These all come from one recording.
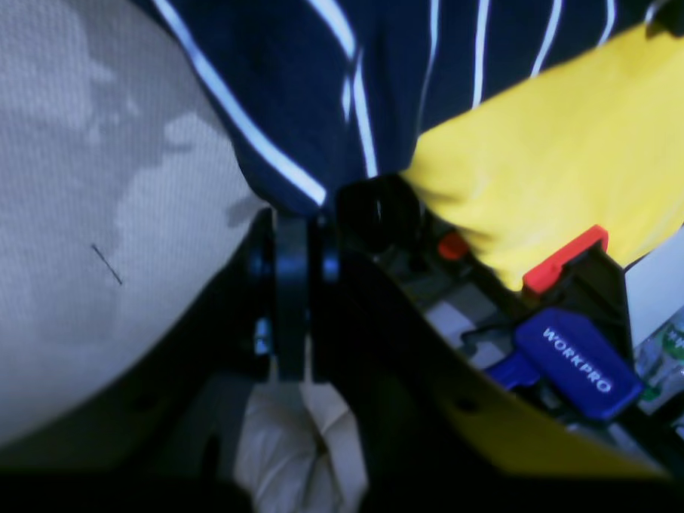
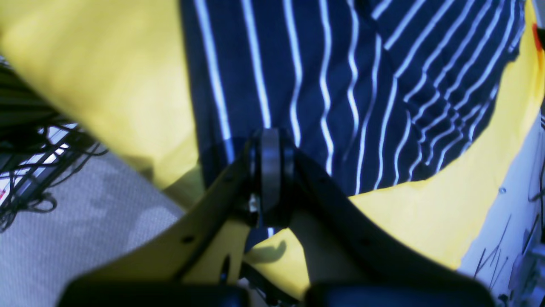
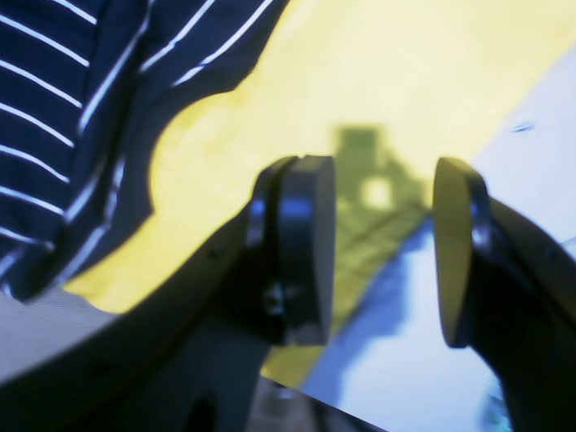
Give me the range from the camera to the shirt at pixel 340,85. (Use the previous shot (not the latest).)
17.1 centimeters
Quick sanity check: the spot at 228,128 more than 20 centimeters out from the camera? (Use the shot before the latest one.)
No
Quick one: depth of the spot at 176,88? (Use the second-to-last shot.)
11.9 centimeters
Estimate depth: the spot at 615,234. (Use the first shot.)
27.5 centimeters
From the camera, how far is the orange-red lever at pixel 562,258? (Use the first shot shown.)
24.2 centimeters
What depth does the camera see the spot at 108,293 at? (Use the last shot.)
40.9 centimeters
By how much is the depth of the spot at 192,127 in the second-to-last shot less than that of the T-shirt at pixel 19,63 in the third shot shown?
20.0 centimeters
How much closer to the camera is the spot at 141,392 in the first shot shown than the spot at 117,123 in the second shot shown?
5.2 centimeters
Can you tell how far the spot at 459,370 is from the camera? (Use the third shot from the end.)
6.8 centimeters
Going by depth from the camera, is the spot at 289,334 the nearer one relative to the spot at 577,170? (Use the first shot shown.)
Yes
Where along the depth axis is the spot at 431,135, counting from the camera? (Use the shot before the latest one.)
25.1 centimeters
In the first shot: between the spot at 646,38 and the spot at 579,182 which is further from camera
The spot at 579,182
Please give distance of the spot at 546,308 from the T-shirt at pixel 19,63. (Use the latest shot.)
35.2 centimeters
